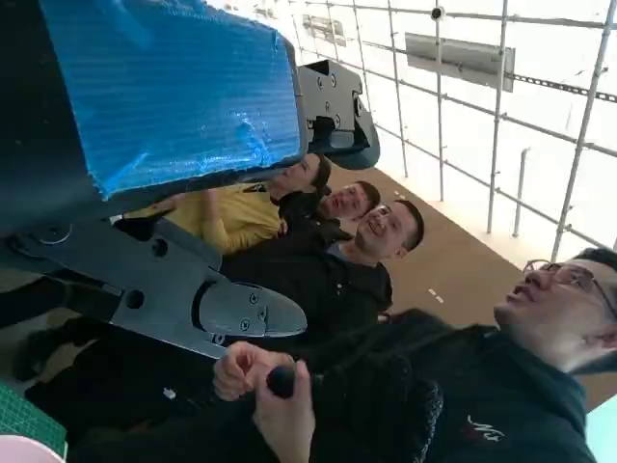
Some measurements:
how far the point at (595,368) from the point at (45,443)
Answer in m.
0.813 metres.
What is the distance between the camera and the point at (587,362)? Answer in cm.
60.4 centimetres.
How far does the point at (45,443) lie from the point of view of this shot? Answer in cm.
47.3 centimetres.
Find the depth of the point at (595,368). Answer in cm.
61.0 centimetres.
